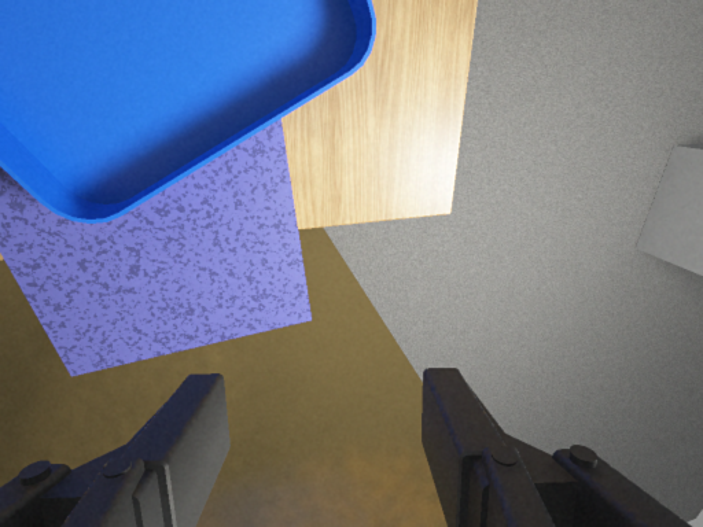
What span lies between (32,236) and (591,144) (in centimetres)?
180.3

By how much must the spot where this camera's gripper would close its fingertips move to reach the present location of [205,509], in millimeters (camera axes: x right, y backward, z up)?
(-155, -302, -232)

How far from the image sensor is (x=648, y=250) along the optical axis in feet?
5.927

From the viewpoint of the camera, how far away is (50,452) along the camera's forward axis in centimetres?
47.4

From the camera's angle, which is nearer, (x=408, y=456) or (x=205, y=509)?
(x=205, y=509)

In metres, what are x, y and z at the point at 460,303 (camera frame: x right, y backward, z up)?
(0.501, -1.692, -0.186)

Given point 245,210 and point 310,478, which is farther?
point 310,478

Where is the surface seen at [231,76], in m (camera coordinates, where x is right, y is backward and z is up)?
(-0.098, -0.300, 0.152)

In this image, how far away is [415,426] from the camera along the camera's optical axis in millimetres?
511

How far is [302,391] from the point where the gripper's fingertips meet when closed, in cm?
48.8

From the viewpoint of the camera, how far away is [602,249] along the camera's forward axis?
71.12 inches

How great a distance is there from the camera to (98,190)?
12.10 inches

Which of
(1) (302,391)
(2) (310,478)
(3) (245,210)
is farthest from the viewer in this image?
(1) (302,391)

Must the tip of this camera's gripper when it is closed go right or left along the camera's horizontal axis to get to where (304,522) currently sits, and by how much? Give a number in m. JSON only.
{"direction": "left", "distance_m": 0.044}

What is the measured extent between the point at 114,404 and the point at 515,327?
178.0 cm

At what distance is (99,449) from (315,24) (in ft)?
1.828

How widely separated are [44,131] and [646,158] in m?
2.084

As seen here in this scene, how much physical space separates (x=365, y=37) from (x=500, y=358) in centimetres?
194.8

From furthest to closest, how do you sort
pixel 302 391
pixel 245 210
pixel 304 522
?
pixel 302 391, pixel 304 522, pixel 245 210

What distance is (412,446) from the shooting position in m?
0.483

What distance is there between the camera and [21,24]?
0.252 m

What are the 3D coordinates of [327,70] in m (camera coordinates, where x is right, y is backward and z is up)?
(-0.021, -0.319, 0.167)

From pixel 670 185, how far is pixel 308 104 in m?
2.022

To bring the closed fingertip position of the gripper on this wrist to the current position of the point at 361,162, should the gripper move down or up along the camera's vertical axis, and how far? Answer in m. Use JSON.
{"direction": "up", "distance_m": 0.143}

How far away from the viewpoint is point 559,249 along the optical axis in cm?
172.3

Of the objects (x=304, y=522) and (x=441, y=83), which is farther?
(x=304, y=522)

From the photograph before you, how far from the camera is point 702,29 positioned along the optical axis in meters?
1.435
